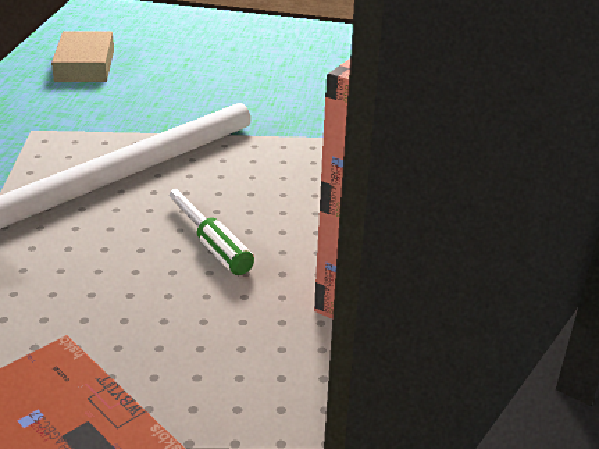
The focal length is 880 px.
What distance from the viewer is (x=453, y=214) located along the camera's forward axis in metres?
0.292

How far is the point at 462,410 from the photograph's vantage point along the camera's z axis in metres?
0.398

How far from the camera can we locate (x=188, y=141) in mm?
820

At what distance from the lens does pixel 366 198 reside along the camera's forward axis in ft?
0.758

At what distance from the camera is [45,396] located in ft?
1.174

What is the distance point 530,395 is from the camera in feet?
1.880

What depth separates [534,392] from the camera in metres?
0.575

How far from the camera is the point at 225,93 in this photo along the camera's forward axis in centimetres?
94.4
